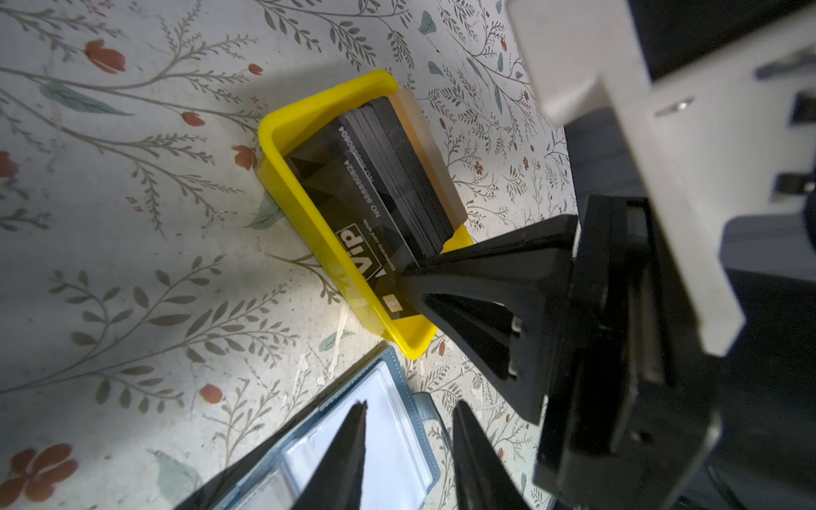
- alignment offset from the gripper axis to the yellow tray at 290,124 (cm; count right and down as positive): [-5.0, -7.9]
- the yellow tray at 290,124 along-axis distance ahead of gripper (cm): 7.2
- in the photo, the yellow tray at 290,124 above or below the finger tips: above
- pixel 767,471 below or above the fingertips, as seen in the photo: below
